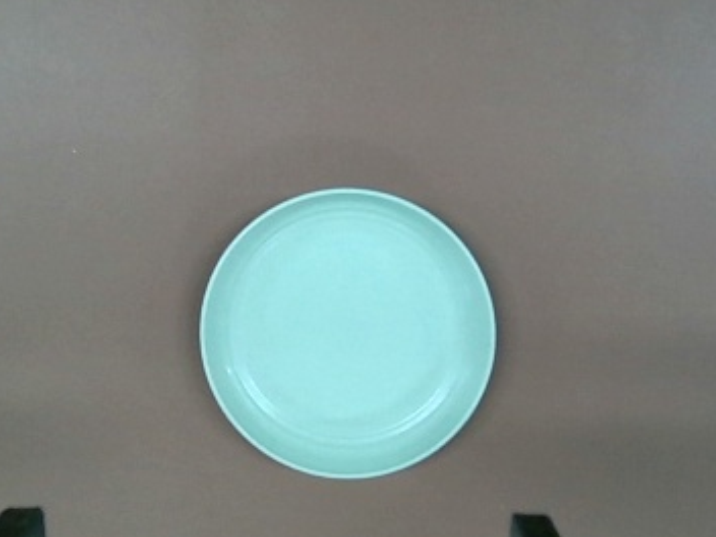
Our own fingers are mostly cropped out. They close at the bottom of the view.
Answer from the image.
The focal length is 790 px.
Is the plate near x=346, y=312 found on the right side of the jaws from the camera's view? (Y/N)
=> Y
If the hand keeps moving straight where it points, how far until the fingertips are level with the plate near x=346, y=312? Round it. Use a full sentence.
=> The forward distance from the fingertips along the tool axis to the plate near x=346, y=312 is 38 centimetres.
